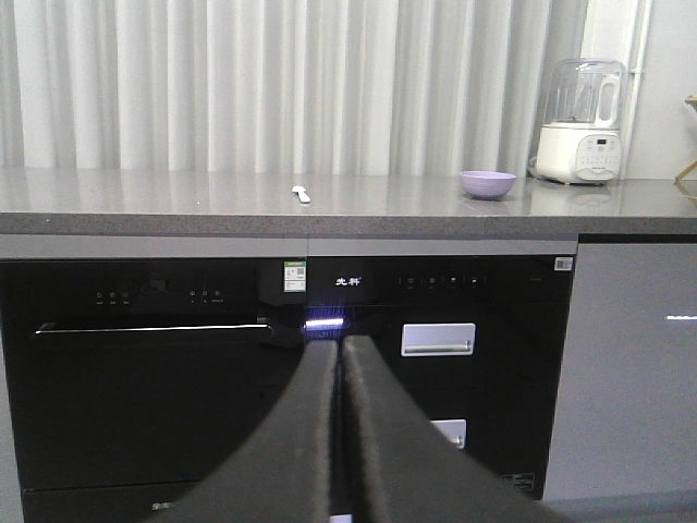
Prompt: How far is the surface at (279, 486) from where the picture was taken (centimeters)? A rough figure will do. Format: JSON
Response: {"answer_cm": 7}

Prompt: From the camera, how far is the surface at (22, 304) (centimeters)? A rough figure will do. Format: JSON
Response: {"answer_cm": 102}

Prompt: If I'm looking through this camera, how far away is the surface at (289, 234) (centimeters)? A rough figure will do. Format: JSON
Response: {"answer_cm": 106}

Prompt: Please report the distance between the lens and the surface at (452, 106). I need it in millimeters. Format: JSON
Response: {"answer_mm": 1682}

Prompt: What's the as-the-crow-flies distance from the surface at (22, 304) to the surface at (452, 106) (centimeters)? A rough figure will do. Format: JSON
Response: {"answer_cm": 127}

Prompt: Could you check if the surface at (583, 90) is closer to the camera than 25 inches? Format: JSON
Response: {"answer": false}

